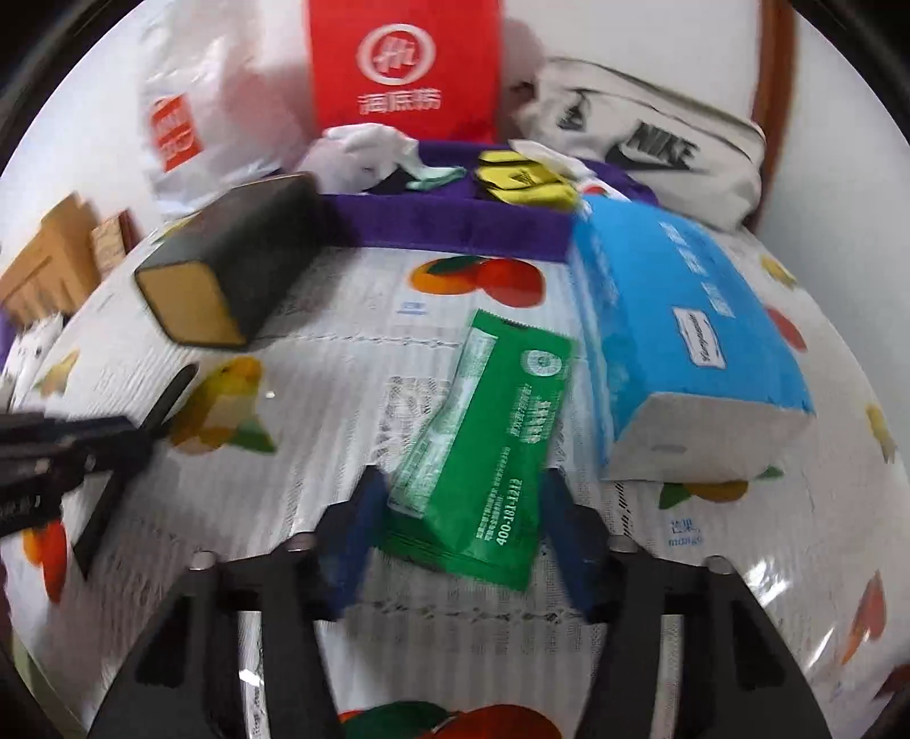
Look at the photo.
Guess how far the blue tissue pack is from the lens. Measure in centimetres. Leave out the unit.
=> 9.6
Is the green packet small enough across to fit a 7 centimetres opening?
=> Yes.
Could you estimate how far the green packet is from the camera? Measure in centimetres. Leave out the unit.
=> 13.0
